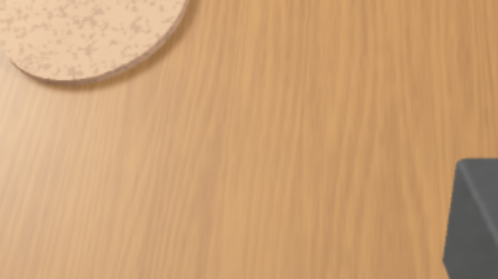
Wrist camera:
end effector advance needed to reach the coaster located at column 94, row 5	30 centimeters
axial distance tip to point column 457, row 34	24 centimeters
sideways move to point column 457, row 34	12 centimeters right
